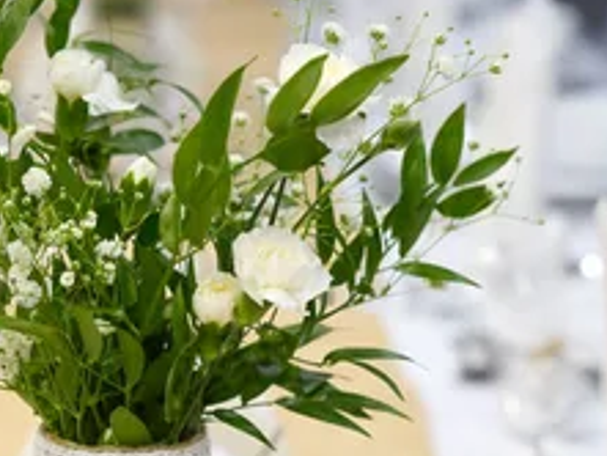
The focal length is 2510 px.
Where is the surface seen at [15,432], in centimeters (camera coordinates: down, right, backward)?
(18, -25, -217)

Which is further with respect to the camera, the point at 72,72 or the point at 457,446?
the point at 457,446

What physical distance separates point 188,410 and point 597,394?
106 cm

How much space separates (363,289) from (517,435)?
926 millimetres

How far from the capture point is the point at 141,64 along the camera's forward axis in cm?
133

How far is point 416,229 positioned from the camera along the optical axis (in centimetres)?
125

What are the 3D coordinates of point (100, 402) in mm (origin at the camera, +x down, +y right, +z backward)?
(88, -102, -1255)

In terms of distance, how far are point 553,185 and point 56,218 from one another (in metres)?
1.88

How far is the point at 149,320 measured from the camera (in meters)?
1.23

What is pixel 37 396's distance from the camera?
1.26 metres

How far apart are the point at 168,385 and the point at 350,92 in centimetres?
17

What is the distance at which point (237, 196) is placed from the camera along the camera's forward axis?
1.24m

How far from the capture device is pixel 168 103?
334 cm

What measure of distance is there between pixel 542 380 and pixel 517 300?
0.12 m

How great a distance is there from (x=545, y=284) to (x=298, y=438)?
27cm

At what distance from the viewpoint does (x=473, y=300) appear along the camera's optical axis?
2.55m

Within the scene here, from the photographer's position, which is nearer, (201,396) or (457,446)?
(201,396)

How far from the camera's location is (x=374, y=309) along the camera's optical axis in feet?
8.56

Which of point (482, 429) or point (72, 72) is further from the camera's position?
point (482, 429)

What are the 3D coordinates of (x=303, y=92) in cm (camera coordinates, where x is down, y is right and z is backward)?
(-7, 0, -121)

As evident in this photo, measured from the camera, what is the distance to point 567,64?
13.5ft
